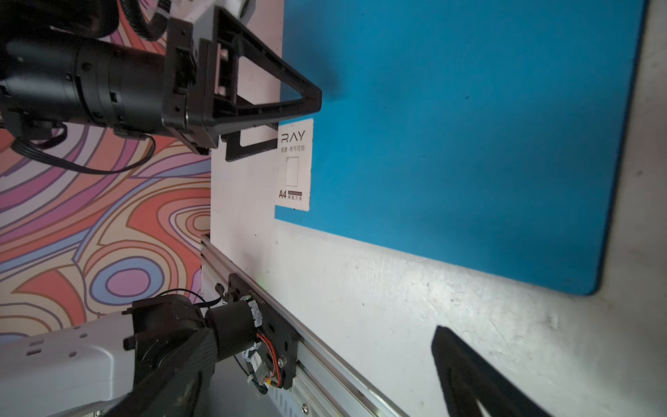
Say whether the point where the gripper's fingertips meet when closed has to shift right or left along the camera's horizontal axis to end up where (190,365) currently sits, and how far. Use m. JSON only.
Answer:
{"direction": "left", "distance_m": 0.043}

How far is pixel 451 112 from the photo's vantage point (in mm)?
142

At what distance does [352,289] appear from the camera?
0.692ft

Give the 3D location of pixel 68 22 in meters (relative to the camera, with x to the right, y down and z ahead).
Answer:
(-0.172, -0.119, 0.159)

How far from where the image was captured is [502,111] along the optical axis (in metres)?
0.124

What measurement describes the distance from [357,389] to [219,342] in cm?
18.4

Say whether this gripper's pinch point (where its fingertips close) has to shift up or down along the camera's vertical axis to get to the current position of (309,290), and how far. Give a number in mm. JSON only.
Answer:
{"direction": "down", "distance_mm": 35}

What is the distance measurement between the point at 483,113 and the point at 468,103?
1.0 centimetres

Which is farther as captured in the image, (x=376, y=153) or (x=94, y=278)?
(x=94, y=278)

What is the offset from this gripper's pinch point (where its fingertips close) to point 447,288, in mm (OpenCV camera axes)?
(82, -2, 55)

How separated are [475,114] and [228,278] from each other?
41.5 centimetres

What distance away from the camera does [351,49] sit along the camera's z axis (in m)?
0.198

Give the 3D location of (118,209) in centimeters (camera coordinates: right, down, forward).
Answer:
(-40.9, 0.3, 47.1)

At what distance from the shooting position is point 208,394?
1.814ft

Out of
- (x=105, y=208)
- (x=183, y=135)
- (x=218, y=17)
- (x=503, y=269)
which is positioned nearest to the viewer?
(x=503, y=269)

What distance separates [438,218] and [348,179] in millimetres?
82

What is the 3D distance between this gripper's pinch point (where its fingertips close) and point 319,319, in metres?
0.164

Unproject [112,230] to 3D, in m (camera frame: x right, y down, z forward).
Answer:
(-0.420, 0.043, 0.469)

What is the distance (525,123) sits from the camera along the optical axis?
118 mm

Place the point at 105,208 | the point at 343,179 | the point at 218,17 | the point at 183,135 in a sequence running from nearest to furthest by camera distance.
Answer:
1. the point at 218,17
2. the point at 183,135
3. the point at 343,179
4. the point at 105,208

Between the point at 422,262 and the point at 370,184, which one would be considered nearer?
the point at 422,262

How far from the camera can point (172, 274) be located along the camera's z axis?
0.548 meters

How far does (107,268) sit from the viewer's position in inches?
18.52

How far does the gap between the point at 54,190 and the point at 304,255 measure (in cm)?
48.4

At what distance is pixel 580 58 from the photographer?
0.340 ft

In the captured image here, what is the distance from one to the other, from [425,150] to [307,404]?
0.910 ft

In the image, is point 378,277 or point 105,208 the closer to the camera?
point 378,277
